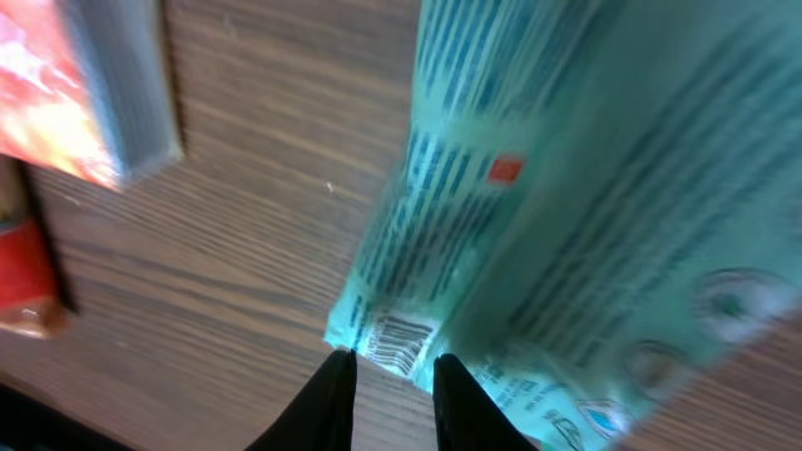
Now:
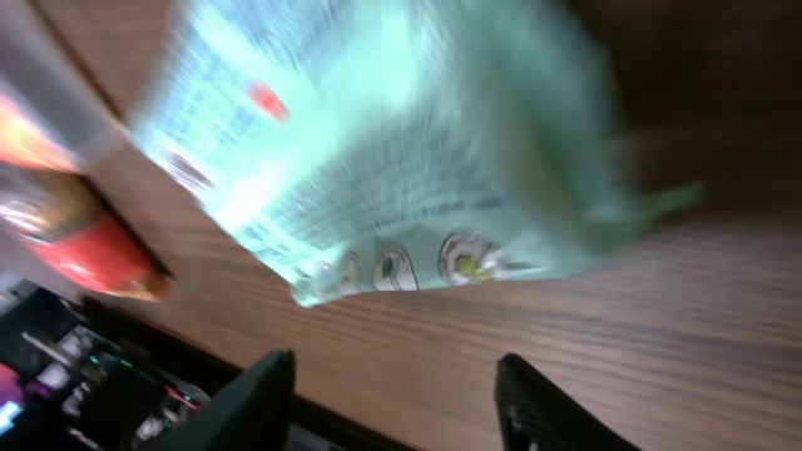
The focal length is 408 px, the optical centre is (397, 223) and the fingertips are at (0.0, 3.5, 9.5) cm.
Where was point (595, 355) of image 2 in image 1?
out of view
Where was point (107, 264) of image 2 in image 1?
[4, 285]
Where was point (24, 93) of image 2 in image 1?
[103, 72]
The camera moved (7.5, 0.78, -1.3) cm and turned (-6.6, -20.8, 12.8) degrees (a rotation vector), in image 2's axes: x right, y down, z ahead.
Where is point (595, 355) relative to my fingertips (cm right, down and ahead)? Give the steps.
In image 1: out of view, so can't triangulate
Depth ≈ 11.6 cm
Right of the camera = (x - centre x) * depth / focal length = (595 - 397) * 11.6 / 408 = 5.6 cm
Down from the camera = (y - centre y) * depth / focal length = (355 - 223) * 11.6 / 408 = 3.8 cm
From the fingertips = (right, down, depth) - fingertips = (5.6, 3.8, 11.6) - (0.0, 3.5, 9.5) = (5.6, 0.3, 2.1) cm
Is that point where the fingertips would close? no
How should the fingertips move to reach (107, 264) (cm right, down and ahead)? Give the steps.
In image 1: (4, 285)
Lens distortion: small
Without the rotation = (4, 285) rotated by (6.6, 20.8, -12.8) degrees = (238, 281)
Disparity in x = 238 - 107 = 131 px
Pixels from centre = 238 - 397 = -159 px
Depth = (focal length * move right - pixels from centre * move ahead) / disparity = (408 * 7.5 - (-159) * (-1.3)) / 131 = (3060 - 206.7) / 131 = 2853.3 / 131 = 21.8 cm
Right of the camera ≈ -15.7 cm
Down from the camera ≈ 2.2 cm
From the fingertips = (right, down, depth) - fingertips = (-15.7, 2.2, 21.8) - (0.0, 3.5, 9.5) = (-15.7, -1.3, 12.3) cm
Is that point where the fingertips would close? no
